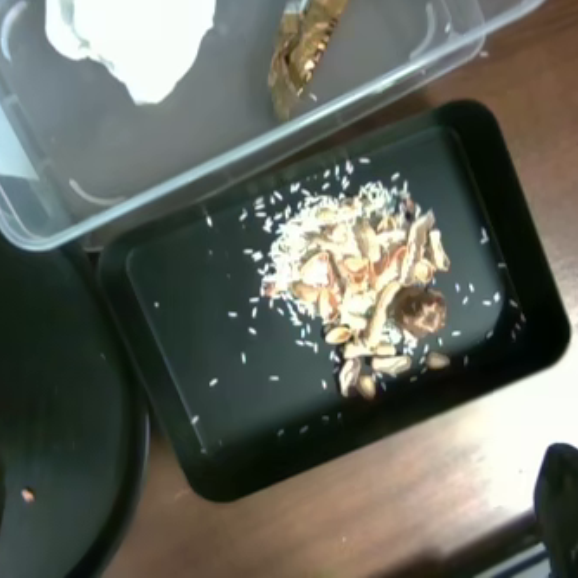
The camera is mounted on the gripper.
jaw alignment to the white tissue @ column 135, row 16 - 7.6 cm to the left / 6.8 cm up.
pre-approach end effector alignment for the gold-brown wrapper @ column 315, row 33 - 2.9 cm to the right / 5.8 cm up.
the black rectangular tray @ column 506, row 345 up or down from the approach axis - Down.
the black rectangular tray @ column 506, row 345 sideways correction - 17.0 cm to the right.
